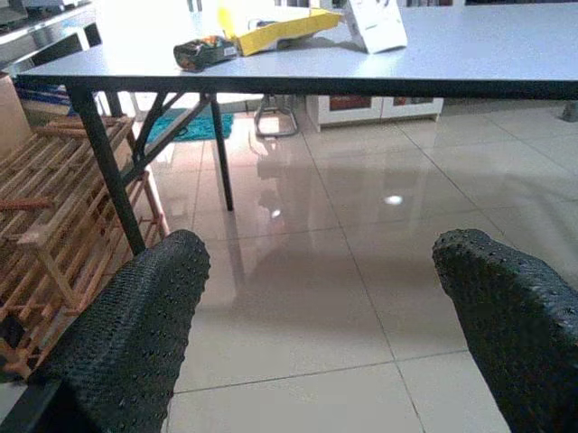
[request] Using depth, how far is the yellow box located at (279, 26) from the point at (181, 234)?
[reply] Straight line: 54.7 centimetres.
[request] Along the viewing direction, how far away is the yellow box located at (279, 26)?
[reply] That's 55.9 centimetres.
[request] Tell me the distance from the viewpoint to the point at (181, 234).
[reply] About 9.8 centimetres from the camera.
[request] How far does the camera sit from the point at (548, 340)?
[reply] Roughly 6.1 centimetres from the viewpoint.
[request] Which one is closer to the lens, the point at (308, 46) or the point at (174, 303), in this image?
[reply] The point at (174, 303), I think.
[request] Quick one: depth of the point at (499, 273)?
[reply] That's 7.5 centimetres.
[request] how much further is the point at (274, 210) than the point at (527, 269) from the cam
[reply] Looks like 128.7 centimetres.
